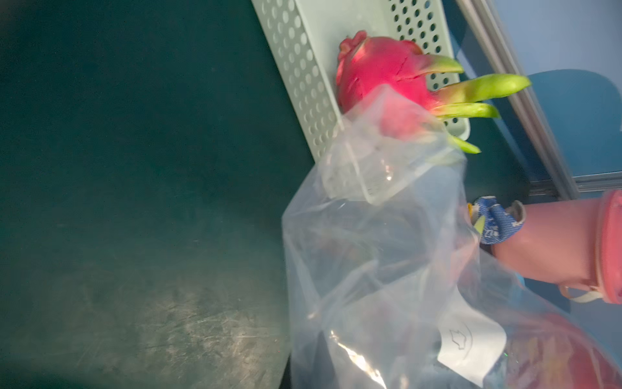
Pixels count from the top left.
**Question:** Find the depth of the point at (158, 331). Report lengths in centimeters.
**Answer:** 20.9 cm

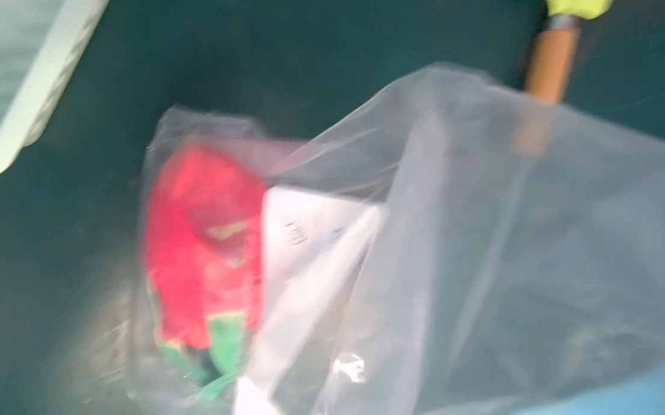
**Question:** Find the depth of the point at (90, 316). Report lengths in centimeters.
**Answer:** 27.4 cm

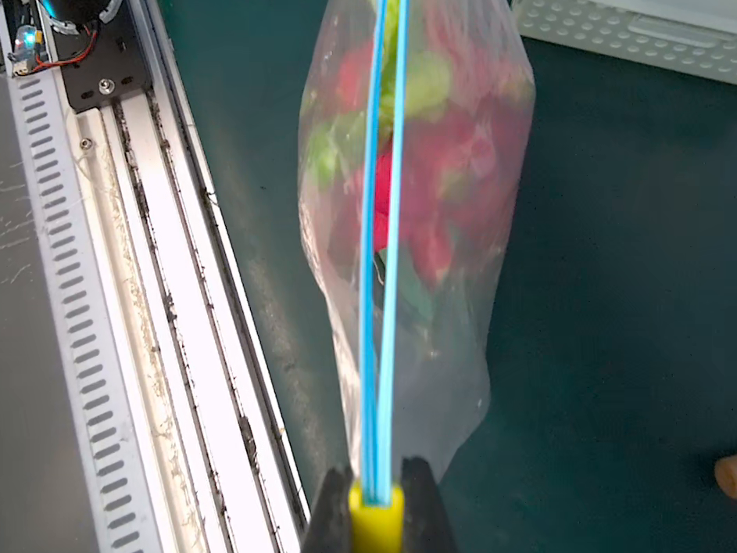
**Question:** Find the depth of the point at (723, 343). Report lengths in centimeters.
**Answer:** 41.6 cm

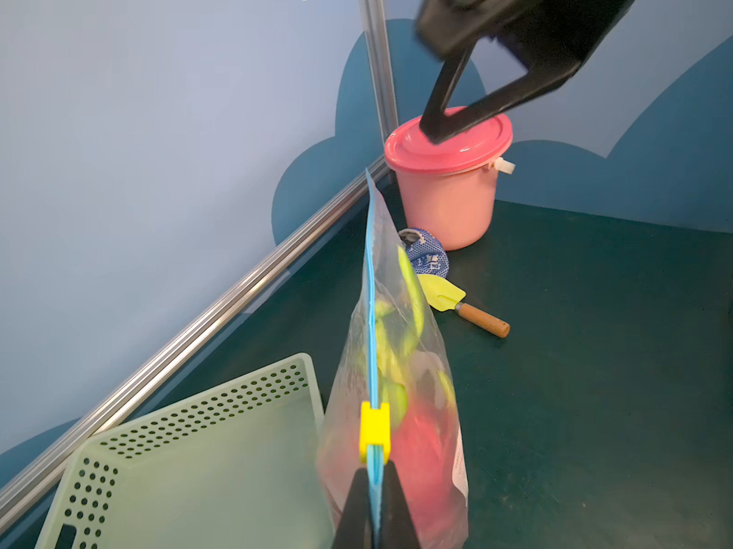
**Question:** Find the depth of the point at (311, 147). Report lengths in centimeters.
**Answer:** 64.8 cm

